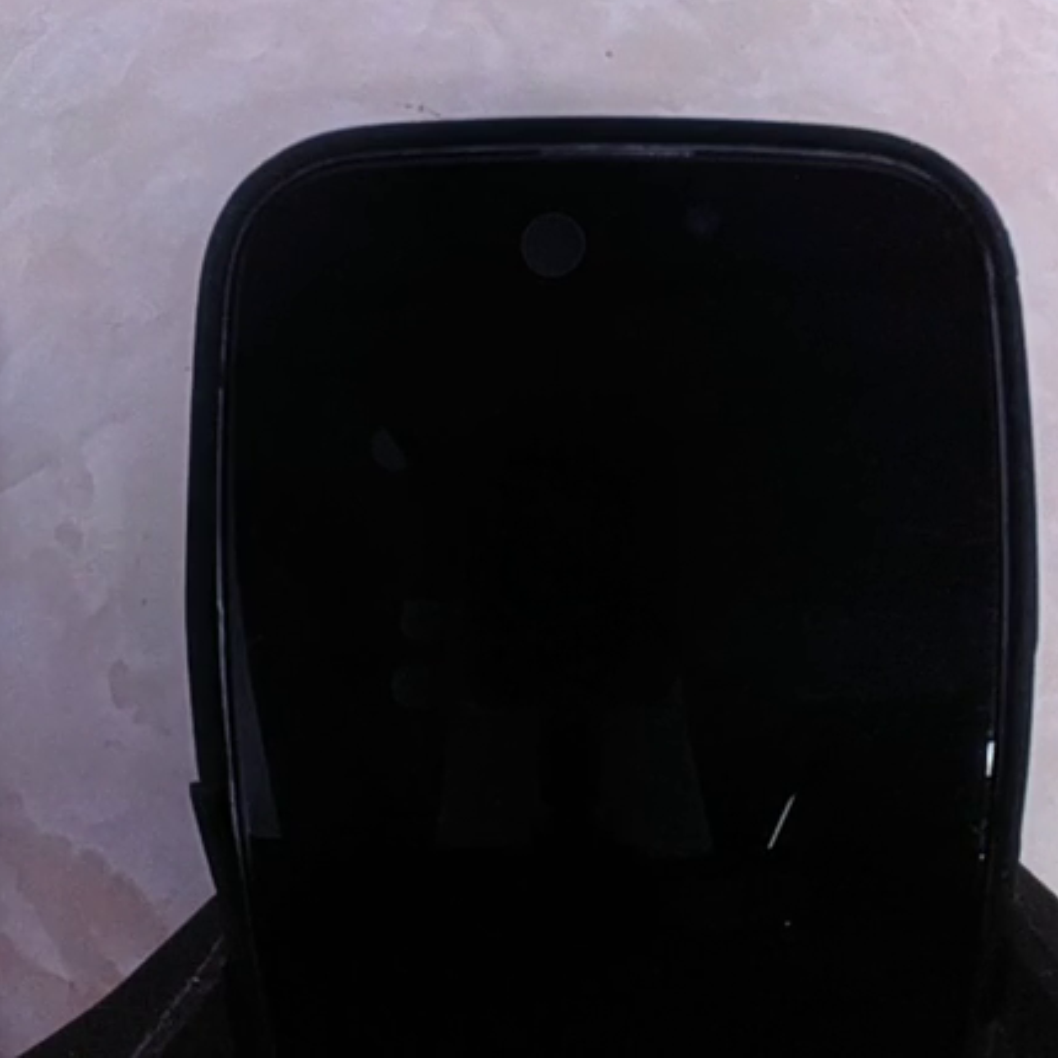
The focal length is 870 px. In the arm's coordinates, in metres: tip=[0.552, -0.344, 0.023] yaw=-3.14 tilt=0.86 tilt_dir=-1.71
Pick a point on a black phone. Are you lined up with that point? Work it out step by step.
Black phone: at (613, 567)
Going straight down, the gripper lands at: (619, 899)
Gap right in the image ~ -0.006 m
Gap up in the image ~ 0.031 m
Image right, in the arm's axes = (cos(yaw), sin(yaw)) = (cos(-3.14), sin(-3.14)) = (-1.000, -0.002)
Image up, in the arm's axes = (-sin(yaw), cos(yaw)) = (0.002, -1.000)
Move = gap right * image right + gap up * image up = -0.006 * (-1.000, -0.002) + 0.031 * (0.002, -1.000) = (0.006, -0.031) m
Target = tip + move = (0.552, -0.344) + (0.006, -0.031) = (0.558, -0.375) m
Length of the move = sqrt(0.006**2 + (-0.031)**2) = 0.032 m
Lined up (within 0.02 m)? 0.032 >= 0.02, so no
